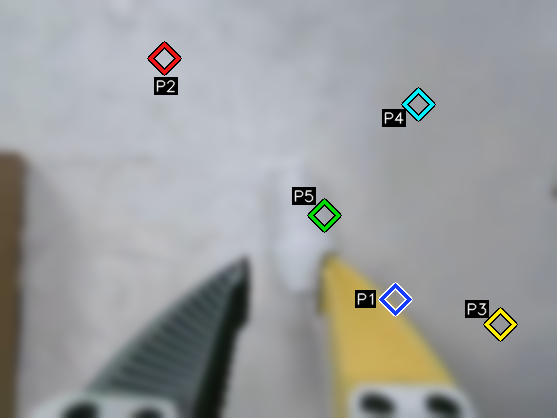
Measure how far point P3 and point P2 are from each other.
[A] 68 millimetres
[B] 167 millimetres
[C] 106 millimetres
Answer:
[B] 167 millimetres
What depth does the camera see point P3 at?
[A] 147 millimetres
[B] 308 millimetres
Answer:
[A] 147 millimetres
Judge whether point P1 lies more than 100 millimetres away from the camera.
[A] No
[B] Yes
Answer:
[B] Yes
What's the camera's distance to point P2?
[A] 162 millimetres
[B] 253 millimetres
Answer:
[A] 162 millimetres
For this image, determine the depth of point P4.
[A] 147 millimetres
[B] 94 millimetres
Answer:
[A] 147 millimetres
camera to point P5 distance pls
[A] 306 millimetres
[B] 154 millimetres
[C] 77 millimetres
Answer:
[B] 154 millimetres
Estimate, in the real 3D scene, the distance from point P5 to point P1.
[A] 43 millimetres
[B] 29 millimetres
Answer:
[A] 43 millimetres
